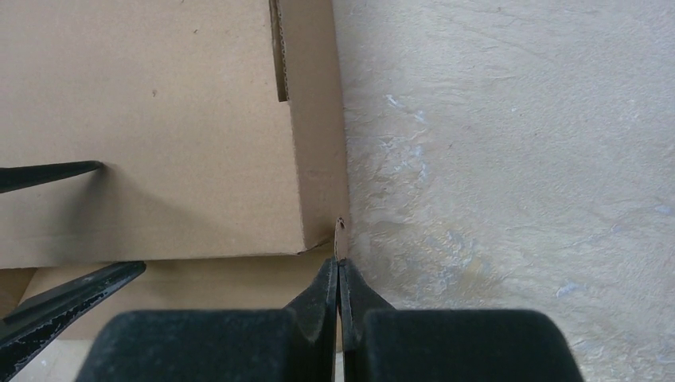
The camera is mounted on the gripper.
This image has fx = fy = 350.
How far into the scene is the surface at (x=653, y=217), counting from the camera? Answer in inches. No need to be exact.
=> 6 in.
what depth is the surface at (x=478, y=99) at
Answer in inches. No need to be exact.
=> 7 in.
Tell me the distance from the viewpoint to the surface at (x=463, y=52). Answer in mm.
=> 175 mm.
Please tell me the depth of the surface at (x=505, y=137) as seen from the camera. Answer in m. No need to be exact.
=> 0.17 m.
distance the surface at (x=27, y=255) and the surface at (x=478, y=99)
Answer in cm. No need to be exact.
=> 25 cm.
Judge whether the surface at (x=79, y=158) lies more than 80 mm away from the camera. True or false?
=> True.
